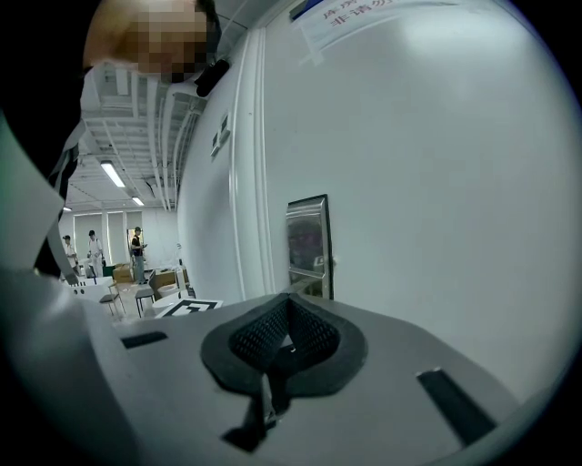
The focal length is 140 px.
Where along the depth axis is the spot at pixel (403, 202), counting from the camera, in millimetres?
112
Please report the distance between the lens and the spot at pixel (320, 126). Report lengths in millimetres.
168
Can you tell how far the spot at pixel (265, 152) is from the camera, in millimetres?
257
How far away does the spot at pixel (253, 197) sit from the point where this was shot, in millimetres?
278
